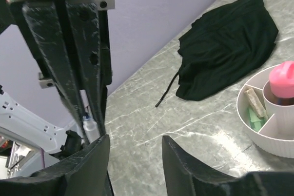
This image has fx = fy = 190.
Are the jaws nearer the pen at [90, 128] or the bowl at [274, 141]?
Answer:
the pen
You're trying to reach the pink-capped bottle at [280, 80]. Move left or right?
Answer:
right
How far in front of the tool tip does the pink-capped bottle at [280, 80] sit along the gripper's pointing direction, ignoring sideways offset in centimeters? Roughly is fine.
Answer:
12 centimeters
